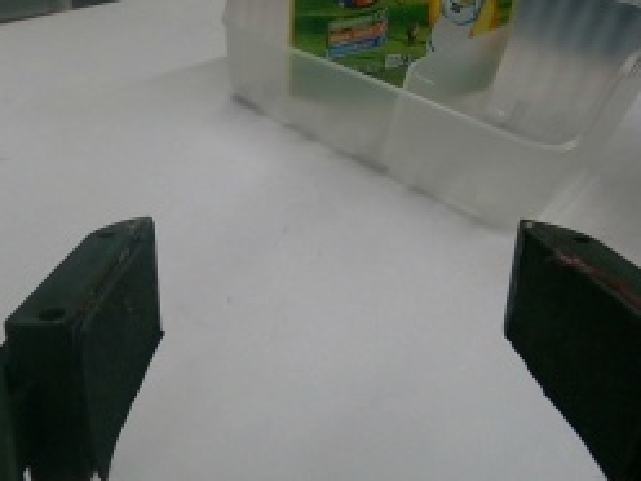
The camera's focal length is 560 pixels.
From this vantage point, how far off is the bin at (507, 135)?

26.1 centimeters

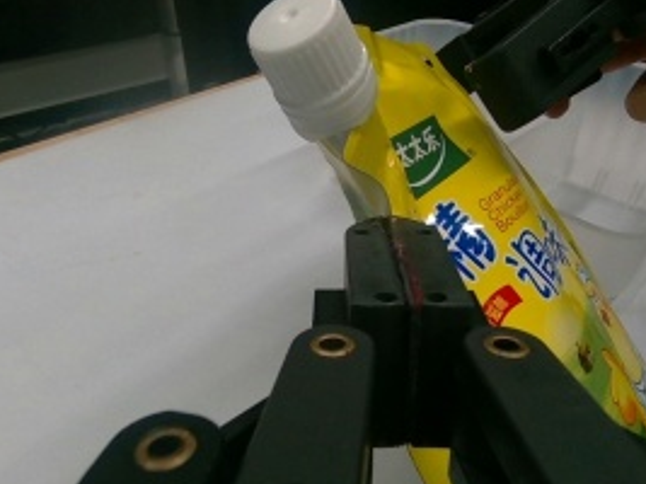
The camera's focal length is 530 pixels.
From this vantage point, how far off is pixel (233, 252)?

32.2 centimeters

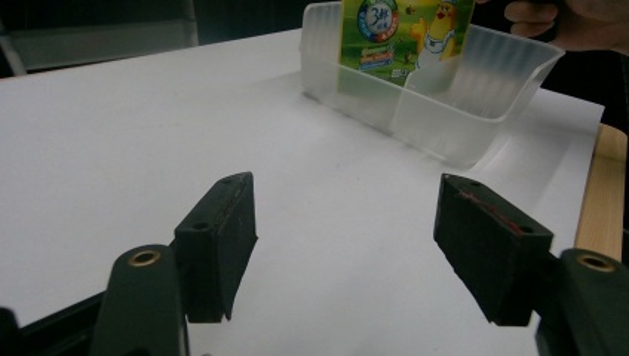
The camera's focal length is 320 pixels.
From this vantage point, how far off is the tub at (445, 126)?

27.6 centimeters

